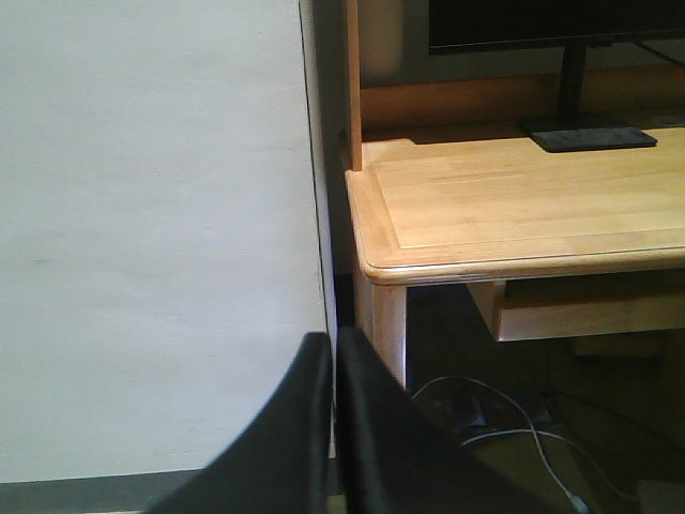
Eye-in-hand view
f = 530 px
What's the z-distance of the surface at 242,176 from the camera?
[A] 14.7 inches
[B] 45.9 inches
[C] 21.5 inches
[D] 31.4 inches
D
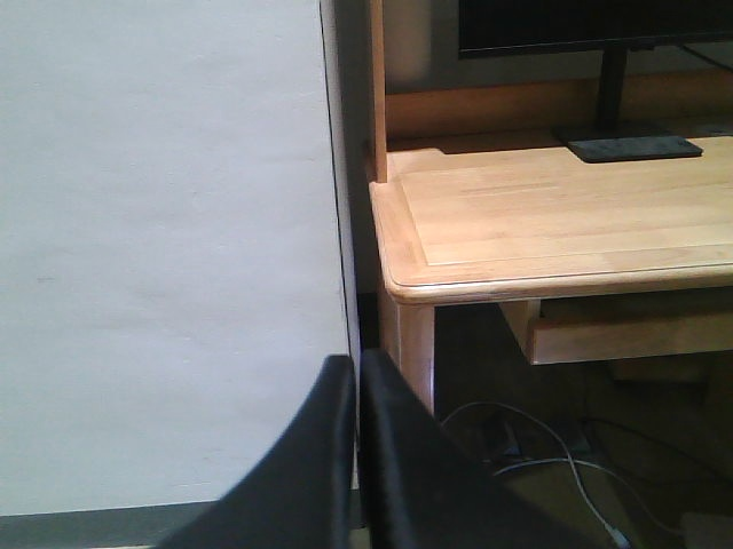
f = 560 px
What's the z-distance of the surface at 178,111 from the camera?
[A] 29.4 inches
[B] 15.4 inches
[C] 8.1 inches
A
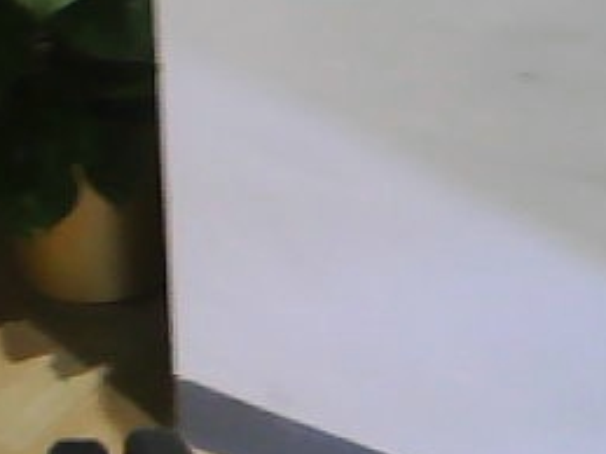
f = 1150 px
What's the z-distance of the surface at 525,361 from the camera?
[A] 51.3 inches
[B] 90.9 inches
A
